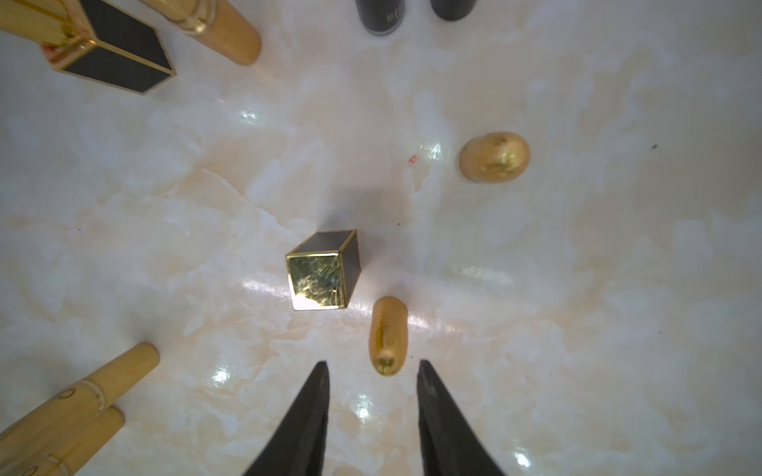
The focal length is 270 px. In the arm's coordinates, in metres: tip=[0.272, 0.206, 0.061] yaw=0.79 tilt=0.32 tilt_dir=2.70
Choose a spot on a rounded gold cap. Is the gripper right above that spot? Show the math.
Rounded gold cap: pixel (388, 336)
Spot straight below the gripper: (378, 354)
Offset right in the image ≈ 0.004 m
Offset up in the image ≈ 0.004 m
Image right, in the arm's axes = (cos(yaw), sin(yaw)) = (cos(0.79), sin(0.79)) = (0.704, 0.710)
Image up, in the arm's axes = (-sin(yaw), cos(yaw)) = (-0.710, 0.704)
Move = offset right * image right + offset up * image up = 0.004 * (0.704, 0.710) + 0.004 * (-0.710, 0.704) = (0.000, 0.006) m
Target = tip + move = (0.272, 0.206) + (0.000, 0.006) = (0.272, 0.212) m
Length of the move = sqrt(0.000^2 + 0.006^2) = 0.006 m
Lined up (within 0.02 m)? 0.006 < 0.02, so yes
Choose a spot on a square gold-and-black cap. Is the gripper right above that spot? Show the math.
Square gold-and-black cap: pixel (323, 270)
Spot straight below the gripper: (378, 354)
Offset right in the image ≈ -0.022 m
Offset up in the image ≈ 0.033 m
Image right, in the arm's axes = (cos(yaw), sin(yaw)) = (cos(0.79), sin(0.79)) = (0.704, 0.710)
Image up, in the arm's axes = (-sin(yaw), cos(yaw)) = (-0.710, 0.704)
Move = offset right * image right + offset up * image up = -0.022 * (0.704, 0.710) + 0.033 * (-0.710, 0.704) = (-0.039, 0.008) m
Target = tip + move = (0.272, 0.206) + (-0.039, 0.008) = (0.233, 0.214) m
Length of the move = sqrt((-0.039)^2 + 0.008^2) = 0.040 m
Lined up (within 0.02 m)? 0.040 >= 0.02, so no
